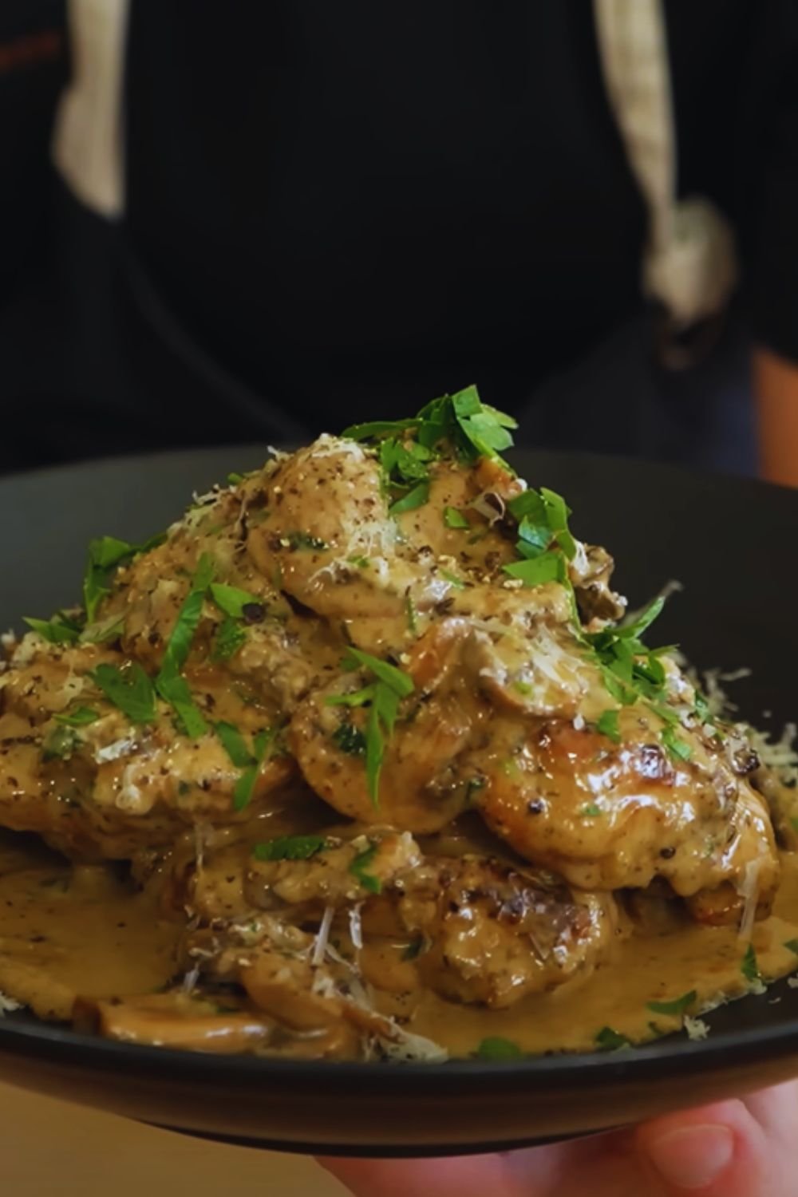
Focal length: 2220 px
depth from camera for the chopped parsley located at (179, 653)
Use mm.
483
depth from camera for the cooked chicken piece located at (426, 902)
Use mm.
464
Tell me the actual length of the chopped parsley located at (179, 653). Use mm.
39
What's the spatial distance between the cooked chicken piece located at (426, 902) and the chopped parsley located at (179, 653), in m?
0.077
